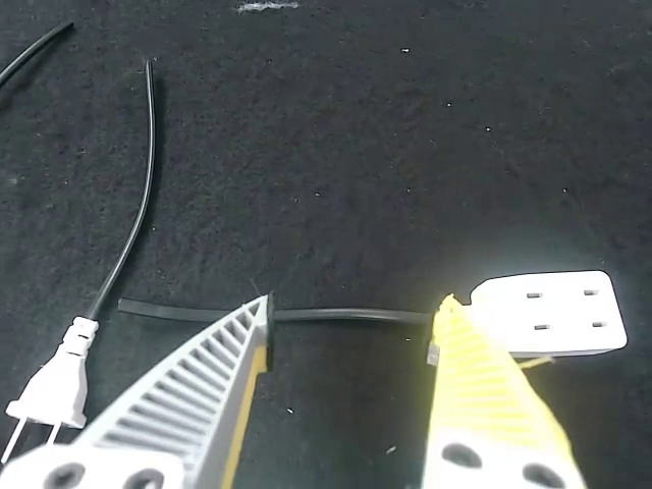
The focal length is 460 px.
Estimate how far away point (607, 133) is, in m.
0.229
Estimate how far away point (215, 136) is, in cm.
22.4
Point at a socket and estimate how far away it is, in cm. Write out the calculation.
Position in the image: (545, 315)
Opposite edges: (546, 273), (550, 356)
Span in the image = sqrt((550 - 546)^2 + (356 - 273)^2) = 83 px
Actual span: about 3.0 cm
Depth = focal length * actual span / span in the image = 460 * 3.0 / 83 = 16.6 cm
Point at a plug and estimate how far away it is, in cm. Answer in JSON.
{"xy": [56, 382], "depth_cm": 16.4}
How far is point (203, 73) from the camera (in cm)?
24.0
